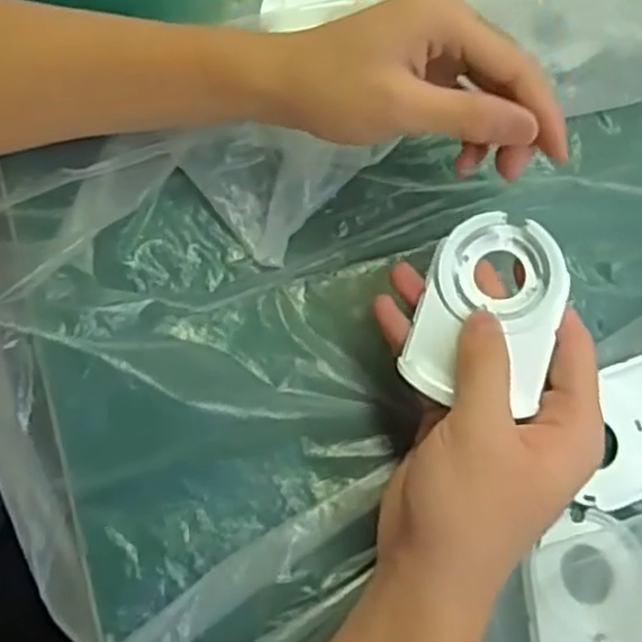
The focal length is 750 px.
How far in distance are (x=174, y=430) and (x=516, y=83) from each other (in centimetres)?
20.3

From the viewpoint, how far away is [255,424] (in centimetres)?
33.4

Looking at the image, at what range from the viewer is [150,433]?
0.324 meters

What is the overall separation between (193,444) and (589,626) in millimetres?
184

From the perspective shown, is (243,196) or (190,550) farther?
(243,196)

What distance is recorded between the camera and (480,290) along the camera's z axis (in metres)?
0.317

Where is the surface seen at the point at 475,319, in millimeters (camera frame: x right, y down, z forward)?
(63, -1, 306)

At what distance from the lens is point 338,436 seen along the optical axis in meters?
0.348

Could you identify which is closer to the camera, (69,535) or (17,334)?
(17,334)

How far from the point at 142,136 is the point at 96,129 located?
0.029m

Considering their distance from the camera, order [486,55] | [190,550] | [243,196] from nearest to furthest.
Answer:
[486,55], [190,550], [243,196]

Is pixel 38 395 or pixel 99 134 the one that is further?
pixel 99 134

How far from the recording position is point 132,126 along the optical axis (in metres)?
0.341

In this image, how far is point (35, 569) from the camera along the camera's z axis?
0.340m

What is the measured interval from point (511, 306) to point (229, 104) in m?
0.150

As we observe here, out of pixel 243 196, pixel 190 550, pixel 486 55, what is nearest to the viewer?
pixel 486 55

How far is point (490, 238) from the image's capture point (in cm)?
31.7

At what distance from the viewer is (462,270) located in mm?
319

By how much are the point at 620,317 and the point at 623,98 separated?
129mm

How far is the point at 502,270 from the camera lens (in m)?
0.318

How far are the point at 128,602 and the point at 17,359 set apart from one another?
0.108 meters

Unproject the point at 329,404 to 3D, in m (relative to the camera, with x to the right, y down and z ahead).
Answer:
(0.004, 0.036, 0.346)

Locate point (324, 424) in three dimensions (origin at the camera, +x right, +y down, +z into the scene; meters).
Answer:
(0.002, 0.045, 0.345)
